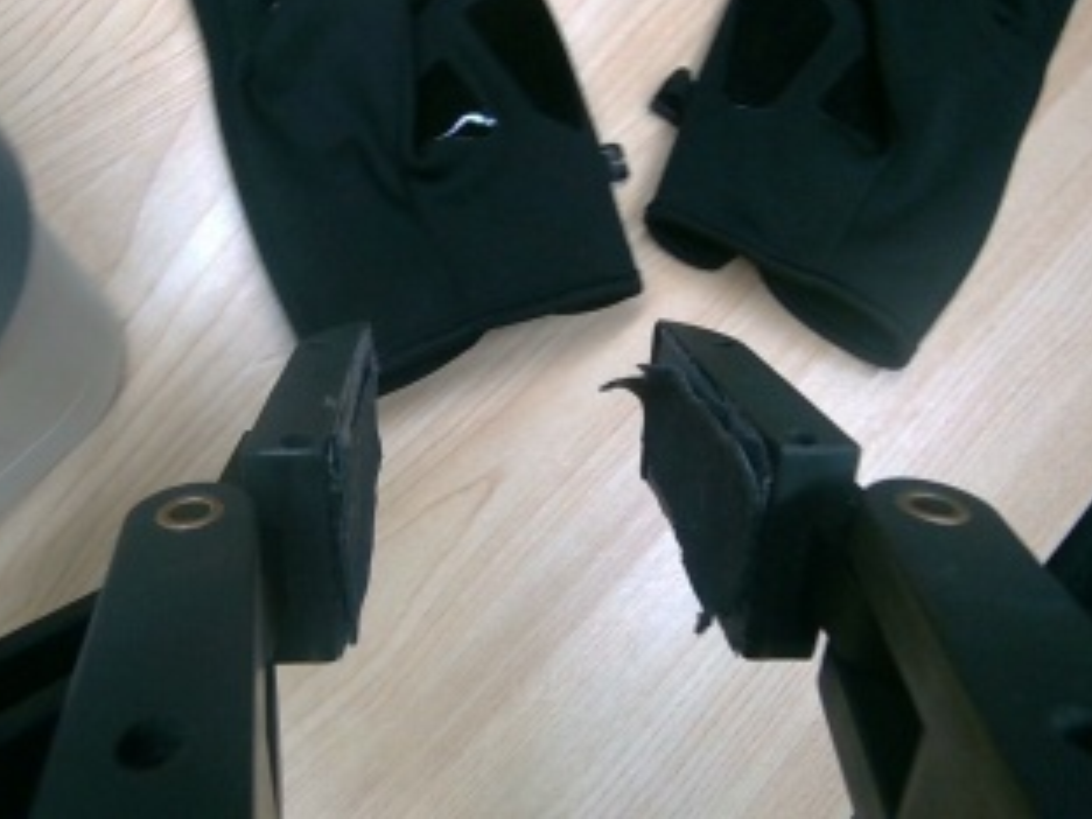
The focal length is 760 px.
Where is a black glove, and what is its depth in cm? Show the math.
Position in the image: (852, 113)
Endpoints: (702, 71), (1001, 181)
Apparent size = √((1001 - 702)² + (181 - 71)²) = 319 px
Real size ≈ 9.1 cm
Distance = focal length · real size / apparent size = 760 · 9.1 / 319 = 21.7 cm
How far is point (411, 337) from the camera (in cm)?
19.0
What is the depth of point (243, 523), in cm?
7.4
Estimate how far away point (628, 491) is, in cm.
20.3
